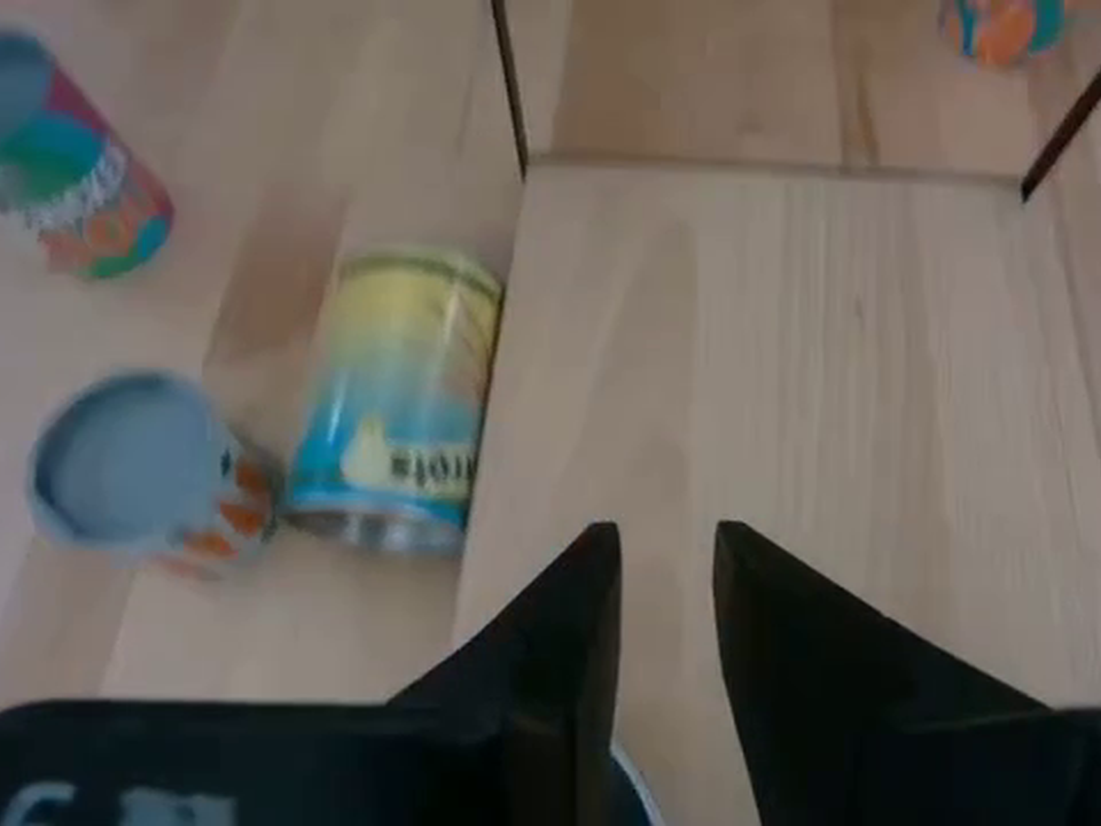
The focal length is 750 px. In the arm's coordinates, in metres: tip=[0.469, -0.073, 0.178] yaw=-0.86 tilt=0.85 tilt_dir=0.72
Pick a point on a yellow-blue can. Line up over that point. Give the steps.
Yellow-blue can: pixel (407, 400)
Spot straight below the gripper: (634, 689)
Error right in the picture: about -0.073 m
Error up in the picture: about 0.088 m
Picture right, in the arm's axes = (cos(yaw), sin(yaw)) = (cos(-0.86), sin(-0.86)) = (0.652, -0.758)
Picture up, in the arm's axes = (-sin(yaw), cos(yaw)) = (0.758, 0.652)
Move = error right * picture right + error up * picture up = -0.073 * (0.652, -0.758) + 0.088 * (0.758, 0.652) = (0.019, 0.113) m
Goal = tip + move = (0.469, -0.073) + (0.019, 0.113) = (0.488, 0.040) m
Length of the move = sqrt(0.019^2 + 0.113^2) = 0.115 m
Lined up before the move (within 0.02 m)? 0.115 >= 0.02, so no
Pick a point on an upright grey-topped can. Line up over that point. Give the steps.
Upright grey-topped can: pixel (141, 469)
Spot straight below the gripper: (634, 689)
Error right in the picture: about -0.168 m
Error up in the picture: about 0.071 m
Picture right, in the arm's axes = (cos(yaw), sin(yaw)) = (cos(-0.86), sin(-0.86)) = (0.652, -0.758)
Picture up, in the arm's axes = (-sin(yaw), cos(yaw)) = (0.758, 0.652)
Move = error right * picture right + error up * picture up = -0.168 * (0.652, -0.758) + 0.071 * (0.758, 0.652) = (-0.056, 0.174) m
Goal = tip + move = (0.469, -0.073) + (-0.056, 0.174) = (0.413, 0.101) m
Length of the move = sqrt((-0.056)^2 + 0.174^2) = 0.183 m
Lined up before the move (within 0.02 m)? 0.183 >= 0.02, so no
